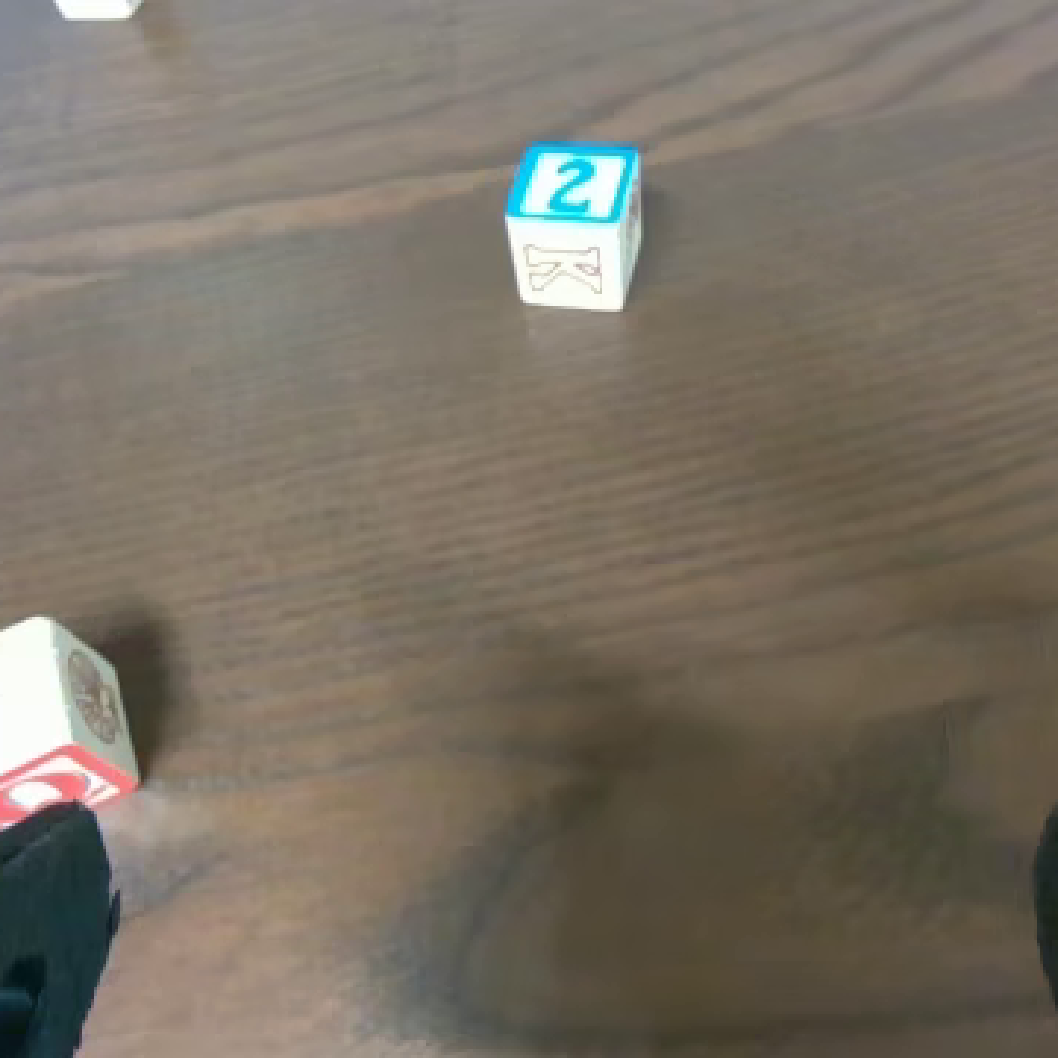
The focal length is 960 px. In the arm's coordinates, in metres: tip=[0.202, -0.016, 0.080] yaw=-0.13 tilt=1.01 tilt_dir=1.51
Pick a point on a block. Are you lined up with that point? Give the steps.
Block: at (22, 747)
Going straight down, the gripper lands at: (617, 994)
Offset right in the picture: about -0.109 m
Offset up in the picture: about 0.039 m
Picture right, in the arm's axes = (cos(yaw), sin(yaw)) = (cos(-0.13), sin(-0.13)) = (0.992, -0.130)
Picture up, in the arm's axes = (-sin(yaw), cos(yaw)) = (0.130, 0.992)
Move = offset right * picture right + offset up * picture up = -0.109 * (0.992, -0.130) + 0.039 * (0.130, 0.992) = (-0.103, 0.053) m
Target = tip + move = (0.202, -0.016) + (-0.103, 0.053) = (0.099, 0.037) m
Length of the move = sqrt((-0.103)^2 + 0.053^2) = 0.116 m
Lined up (within 0.02 m)? 0.116 >= 0.02, so no
